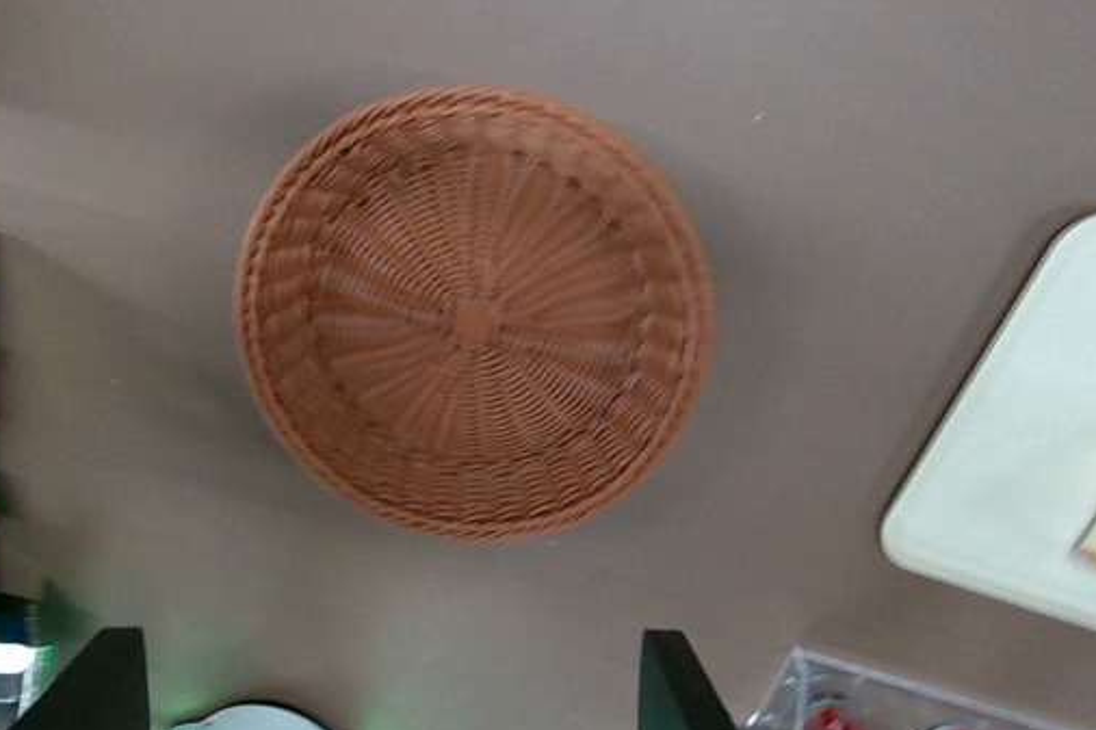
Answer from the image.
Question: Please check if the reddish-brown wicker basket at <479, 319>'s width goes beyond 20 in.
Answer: nope

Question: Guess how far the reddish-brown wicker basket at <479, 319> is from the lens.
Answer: 56 cm

